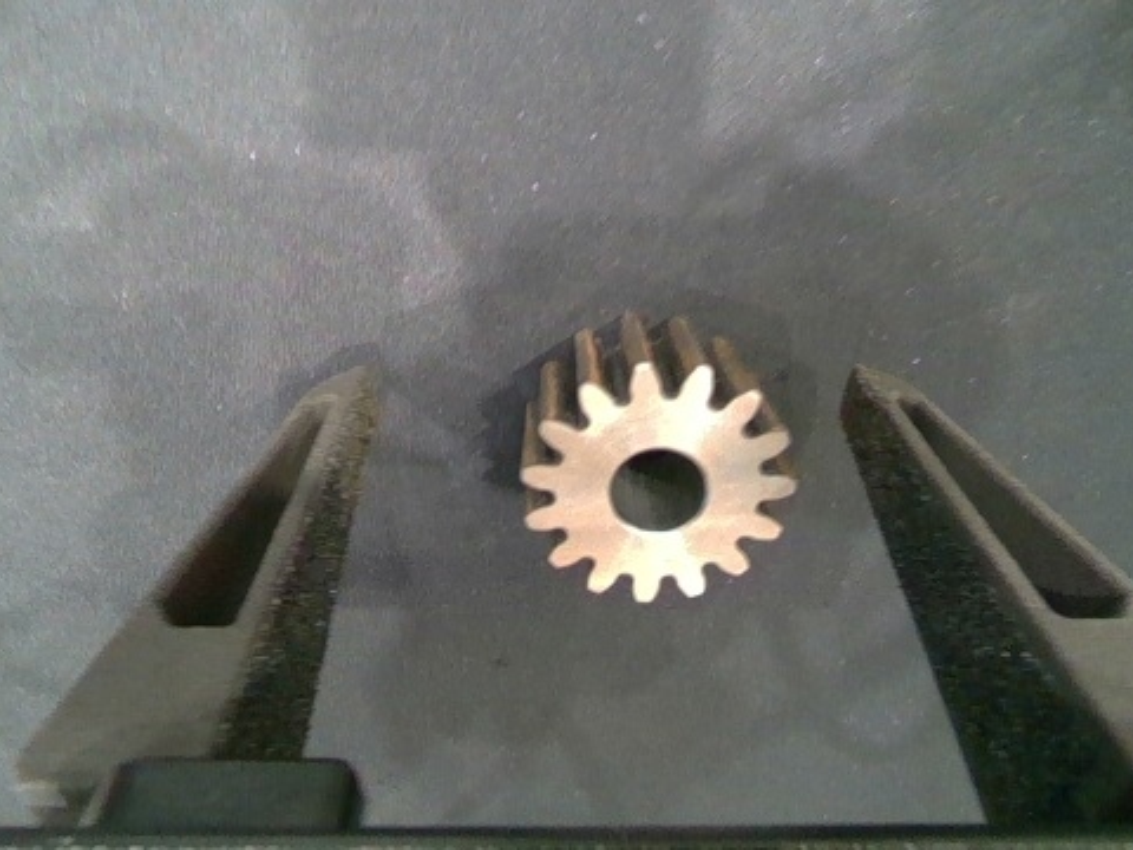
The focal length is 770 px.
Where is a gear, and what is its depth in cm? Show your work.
Pixel: (612, 428)
Endpoints: (521, 470), (787, 442)
Span in the image = sqrt((787 - 521)**2 + (470 - 442)**2) = 267 px
Real span ~ 3.9 cm
Depth = focal length * real span / span in the image = 770 * 3.9 / 267 = 11.2 cm
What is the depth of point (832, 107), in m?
0.117
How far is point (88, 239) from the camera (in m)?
0.129
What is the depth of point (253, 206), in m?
0.126
